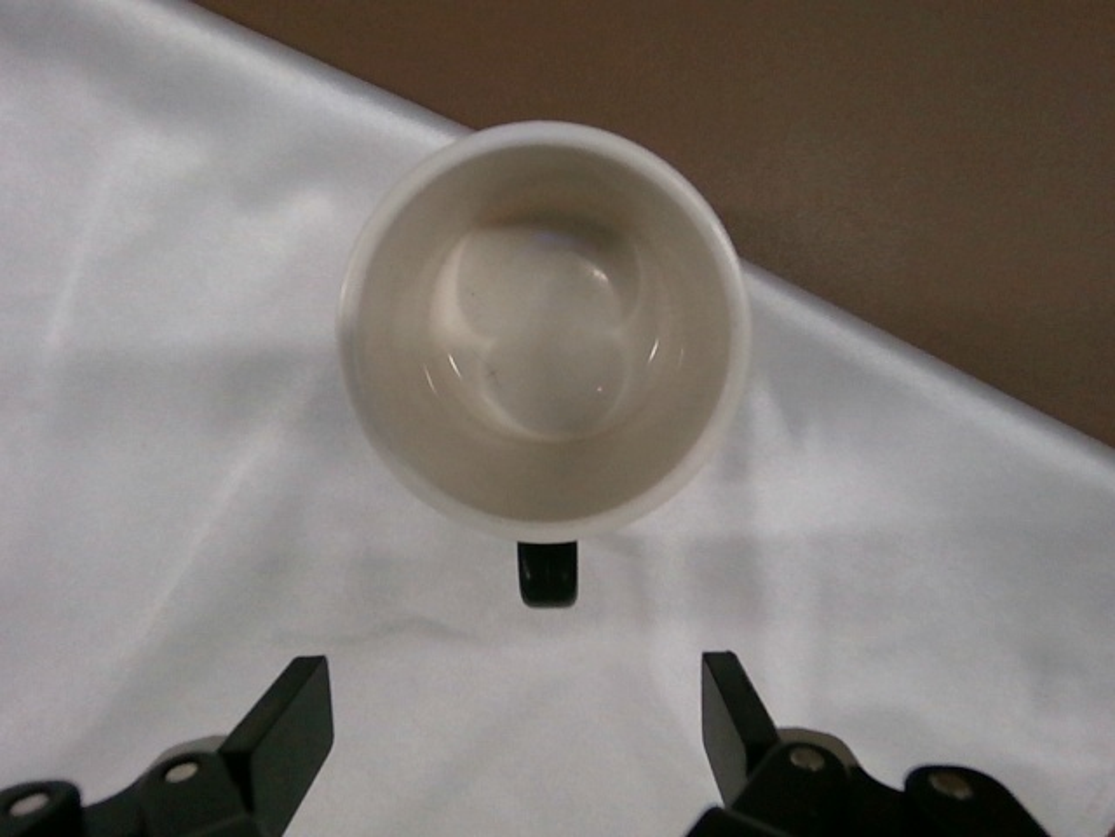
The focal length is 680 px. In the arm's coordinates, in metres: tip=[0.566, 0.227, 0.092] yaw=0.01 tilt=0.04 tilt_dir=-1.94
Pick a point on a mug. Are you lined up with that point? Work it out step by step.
Mug: pixel (544, 323)
Spot straight below the gripper: (526, 602)
Gap right in the picture ≈ 0.005 m
Gap up in the picture ≈ 0.082 m
Picture right, in the arm's axes = (cos(yaw), sin(yaw)) = (cos(0.01), sin(0.01)) = (1.000, 0.010)
Picture up, in the arm's axes = (-sin(yaw), cos(yaw)) = (-0.010, 1.000)
Move = gap right × picture right + gap up × picture up = 0.005 × (1.000, 0.010) + 0.082 × (-0.010, 1.000) = (0.004, 0.082) m
Goal = tip + move = (0.566, 0.227) + (0.004, 0.082) = (0.570, 0.309) m
Distance to move = √(0.004² + 0.082²) = 0.082 m
Lined up (within 0.02 m)? 0.082 ≥ 0.02, so no
